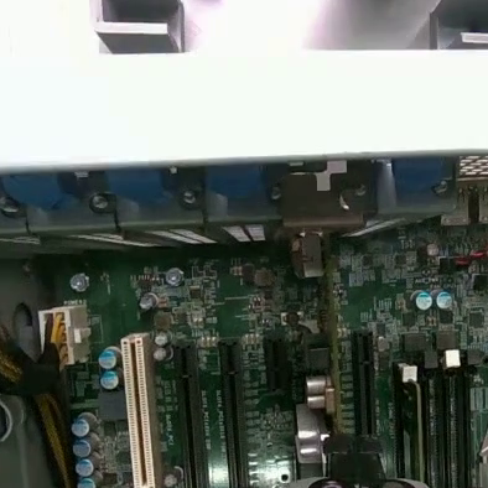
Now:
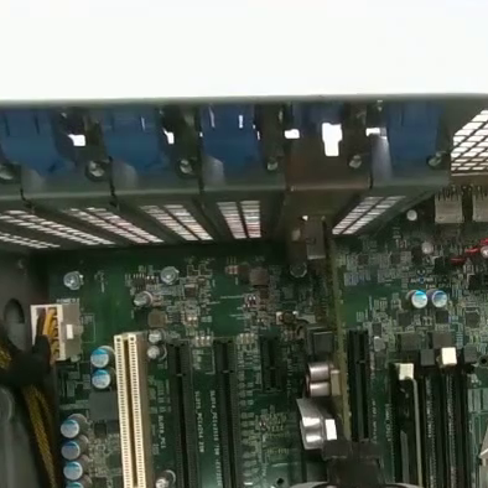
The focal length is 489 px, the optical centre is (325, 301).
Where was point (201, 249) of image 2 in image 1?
[205, 251]
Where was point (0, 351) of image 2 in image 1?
[11, 365]
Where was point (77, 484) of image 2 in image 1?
[88, 481]
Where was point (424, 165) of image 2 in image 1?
[429, 193]
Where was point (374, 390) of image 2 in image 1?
[378, 390]
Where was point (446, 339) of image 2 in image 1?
[450, 340]
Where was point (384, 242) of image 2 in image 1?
[389, 242]
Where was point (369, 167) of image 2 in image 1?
[374, 193]
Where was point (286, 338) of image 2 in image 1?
[291, 339]
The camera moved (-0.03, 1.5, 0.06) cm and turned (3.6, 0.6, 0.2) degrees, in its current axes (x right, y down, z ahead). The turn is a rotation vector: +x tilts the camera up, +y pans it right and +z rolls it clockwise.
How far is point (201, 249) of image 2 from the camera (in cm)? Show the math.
In image 1: (205, 251)
Lens distortion: small
Corrected for the turn = (205, 251) rotated by (-3.6, -0.6, -0.2) degrees = (200, 282)
Parallax in y = 282 - 249 = 33 px
Pixels from centre = 282 - 301 = -19 px
Depth = (focal length · move down - pixels from centre · move ahead) / parallax = (489 · 1.5 - (-19) · 0.06) / 33 = (733.5 - (-1.14)) / 33 = 734.64 / 33 = 22.3 cm
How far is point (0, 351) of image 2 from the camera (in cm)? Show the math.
In image 1: (11, 365)
Lens distortion: too large to triangulate
Estimated depth ≈ 15.1 cm
